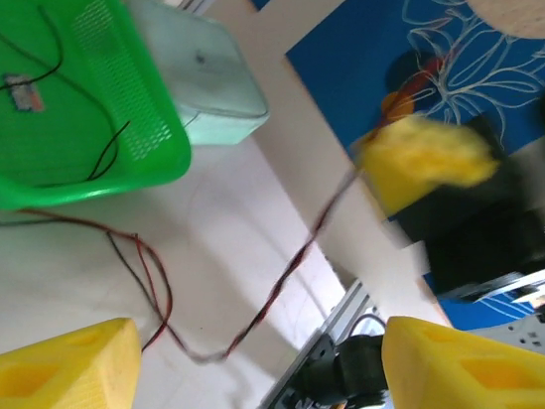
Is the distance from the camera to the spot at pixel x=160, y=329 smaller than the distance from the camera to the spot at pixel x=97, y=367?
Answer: no
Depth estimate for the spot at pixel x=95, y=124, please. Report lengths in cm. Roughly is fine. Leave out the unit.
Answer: 52
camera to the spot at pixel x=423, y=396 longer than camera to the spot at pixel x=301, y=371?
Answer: no
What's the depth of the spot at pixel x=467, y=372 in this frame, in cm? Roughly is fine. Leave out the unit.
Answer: 7
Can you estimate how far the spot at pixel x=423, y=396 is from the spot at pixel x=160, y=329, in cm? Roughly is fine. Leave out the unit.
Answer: 43
